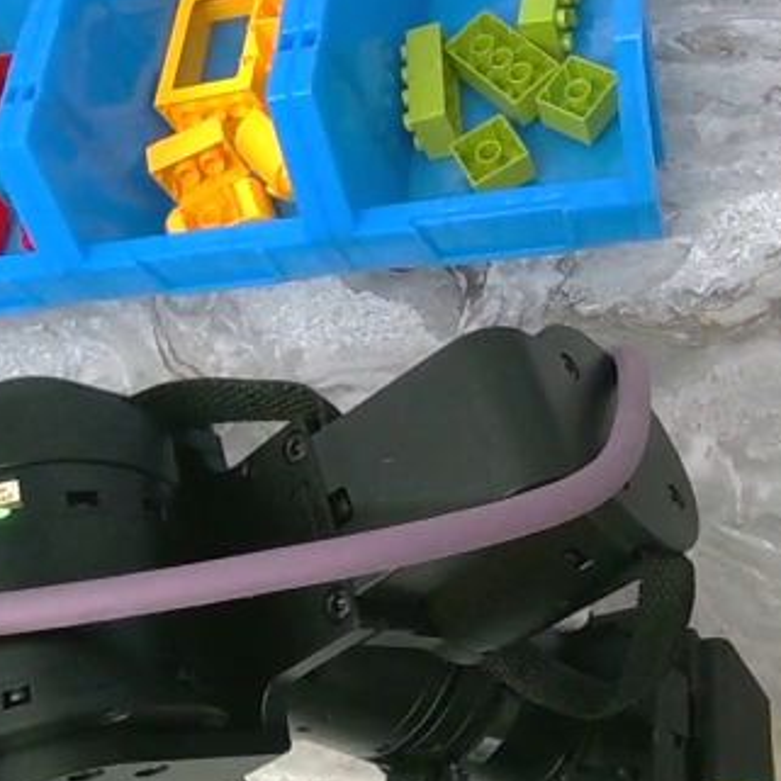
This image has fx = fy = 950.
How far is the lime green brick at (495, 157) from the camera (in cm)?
48.3
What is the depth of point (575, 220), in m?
0.42
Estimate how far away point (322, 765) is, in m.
0.42
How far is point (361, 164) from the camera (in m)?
0.46
